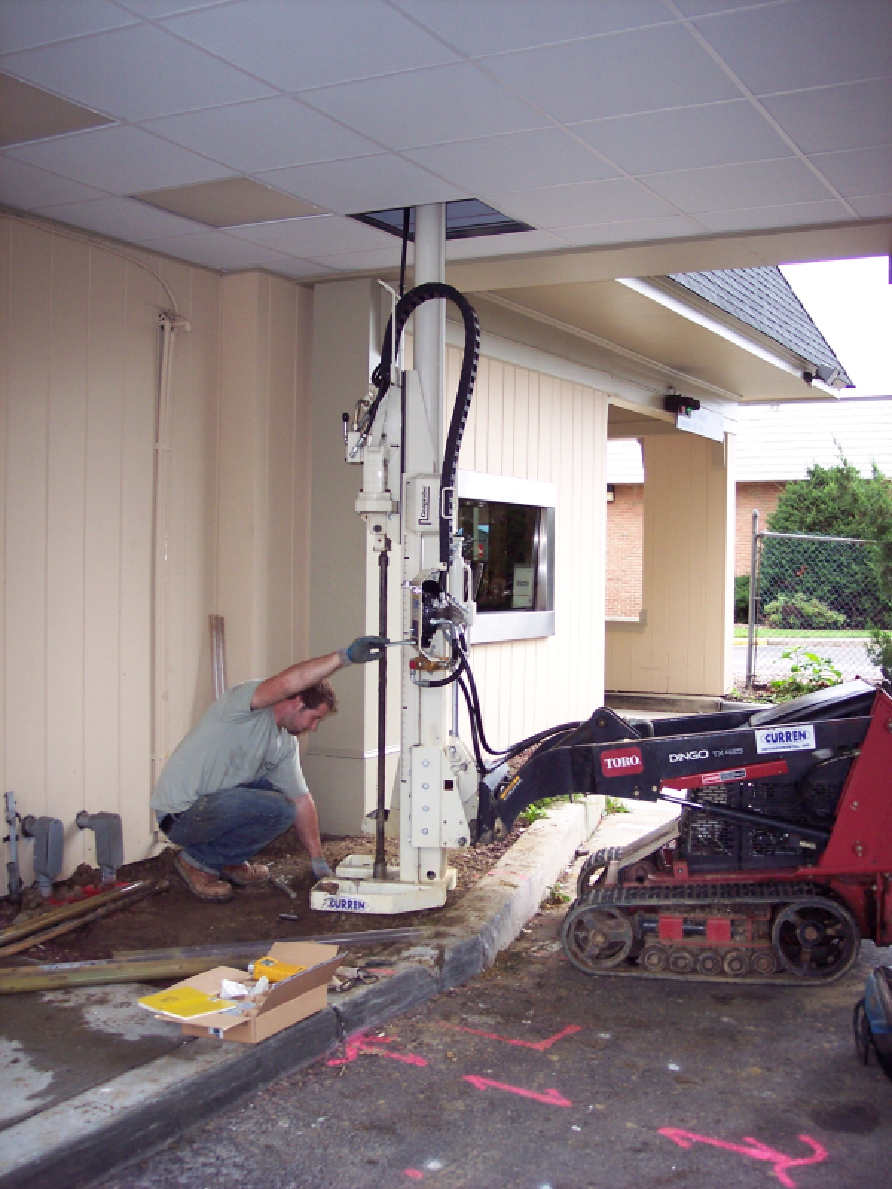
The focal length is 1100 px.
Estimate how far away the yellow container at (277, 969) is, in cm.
431.2
